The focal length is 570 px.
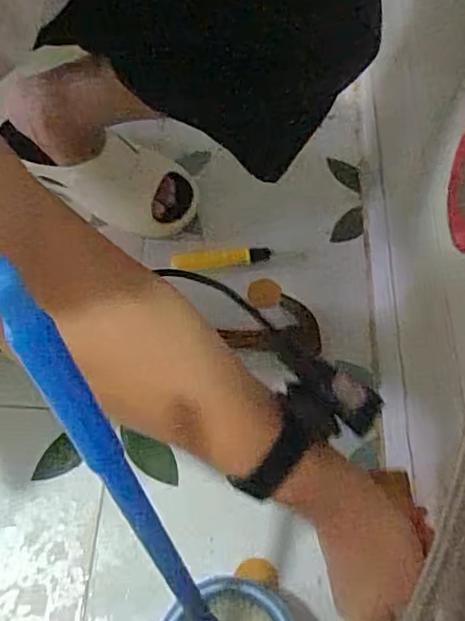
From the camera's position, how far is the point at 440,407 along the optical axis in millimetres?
444

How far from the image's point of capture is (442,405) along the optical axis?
0.44m

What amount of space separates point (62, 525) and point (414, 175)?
0.47 metres

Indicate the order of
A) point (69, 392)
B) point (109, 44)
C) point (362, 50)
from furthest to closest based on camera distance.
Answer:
point (109, 44) → point (362, 50) → point (69, 392)

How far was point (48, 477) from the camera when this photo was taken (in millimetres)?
552

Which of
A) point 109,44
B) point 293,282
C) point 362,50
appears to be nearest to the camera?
point 362,50

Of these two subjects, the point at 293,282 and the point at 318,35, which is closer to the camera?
the point at 318,35

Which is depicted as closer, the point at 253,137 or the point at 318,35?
the point at 318,35

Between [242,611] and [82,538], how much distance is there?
0.18 meters

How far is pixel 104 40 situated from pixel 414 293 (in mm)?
362

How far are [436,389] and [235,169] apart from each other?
0.39 m

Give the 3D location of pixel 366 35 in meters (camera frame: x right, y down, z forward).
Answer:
(0.102, -0.209, 0.417)

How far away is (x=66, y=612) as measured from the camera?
0.51m

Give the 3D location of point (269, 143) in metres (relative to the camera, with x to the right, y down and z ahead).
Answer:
(0.034, -0.152, 0.507)

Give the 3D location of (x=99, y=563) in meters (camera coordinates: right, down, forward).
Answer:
(-0.118, 0.225, 0.525)

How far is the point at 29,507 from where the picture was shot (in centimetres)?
55.0

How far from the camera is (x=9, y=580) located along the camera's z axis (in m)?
0.52

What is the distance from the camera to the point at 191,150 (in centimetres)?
71.0

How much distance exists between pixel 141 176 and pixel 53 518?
1.285ft

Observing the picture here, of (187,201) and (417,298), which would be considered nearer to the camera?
(417,298)

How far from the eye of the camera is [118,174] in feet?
2.25

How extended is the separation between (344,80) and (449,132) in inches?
3.79

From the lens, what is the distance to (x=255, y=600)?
0.44 meters
